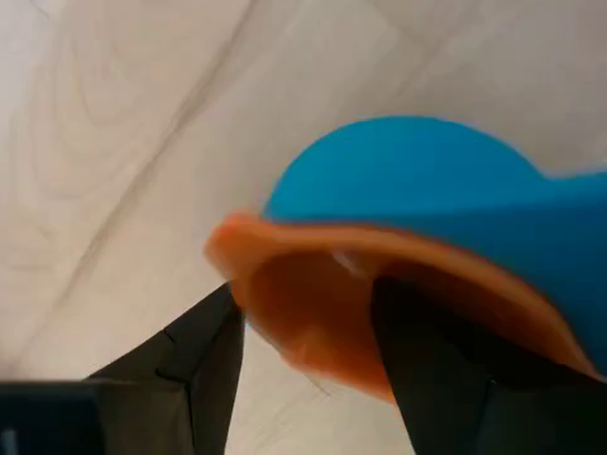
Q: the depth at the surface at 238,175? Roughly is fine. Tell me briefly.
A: The z-distance from the camera to the surface at 238,175 is 0.11 metres.
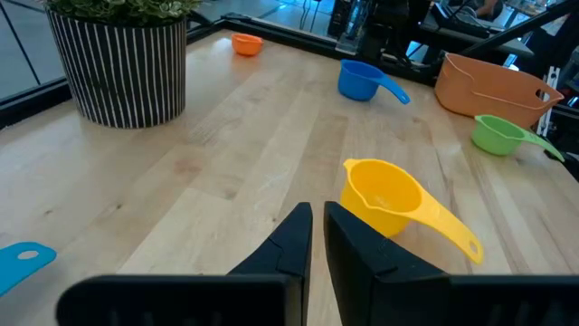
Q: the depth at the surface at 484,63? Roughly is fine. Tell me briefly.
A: The z-distance from the camera to the surface at 484,63 is 0.64 metres.
